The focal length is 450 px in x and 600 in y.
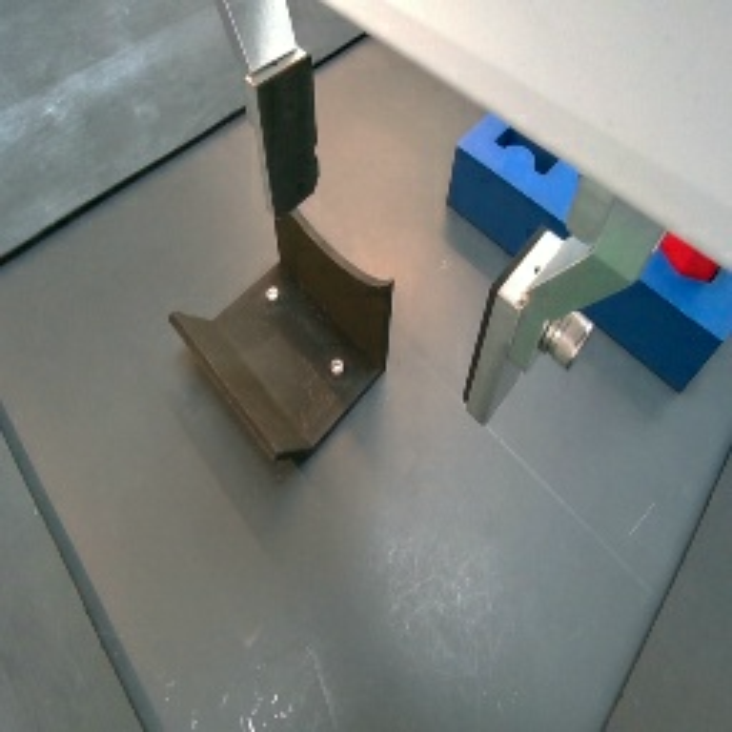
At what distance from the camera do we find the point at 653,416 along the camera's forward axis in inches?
12.96

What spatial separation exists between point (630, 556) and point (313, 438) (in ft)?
0.707

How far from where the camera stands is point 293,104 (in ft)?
0.473

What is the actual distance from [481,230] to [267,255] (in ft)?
0.646

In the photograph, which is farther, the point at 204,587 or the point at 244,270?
the point at 244,270

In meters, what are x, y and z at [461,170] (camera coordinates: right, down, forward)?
(0.093, -0.132, 0.399)

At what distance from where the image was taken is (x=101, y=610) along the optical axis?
26.8 centimetres

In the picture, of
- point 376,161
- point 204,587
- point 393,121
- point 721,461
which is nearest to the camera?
point 204,587

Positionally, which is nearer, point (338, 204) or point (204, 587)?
point (204, 587)

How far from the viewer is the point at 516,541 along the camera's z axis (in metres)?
0.289

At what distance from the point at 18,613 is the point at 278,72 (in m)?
0.250

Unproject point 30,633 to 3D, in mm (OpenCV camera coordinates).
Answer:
(-173, 106, 233)

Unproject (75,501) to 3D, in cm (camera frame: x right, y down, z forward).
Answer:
(-19.0, 6.9, 29.7)

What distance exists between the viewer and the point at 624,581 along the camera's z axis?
0.278 meters

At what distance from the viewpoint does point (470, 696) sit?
250 millimetres

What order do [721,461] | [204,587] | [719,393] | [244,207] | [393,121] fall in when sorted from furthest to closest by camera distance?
[393,121]
[244,207]
[719,393]
[721,461]
[204,587]

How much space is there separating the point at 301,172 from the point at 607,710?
269 mm

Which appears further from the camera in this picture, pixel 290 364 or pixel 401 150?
pixel 401 150

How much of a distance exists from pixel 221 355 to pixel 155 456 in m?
0.069

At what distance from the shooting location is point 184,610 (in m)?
0.269

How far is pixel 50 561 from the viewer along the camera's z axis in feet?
0.866

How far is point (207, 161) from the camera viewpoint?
1.490ft

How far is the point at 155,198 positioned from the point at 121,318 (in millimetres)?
112
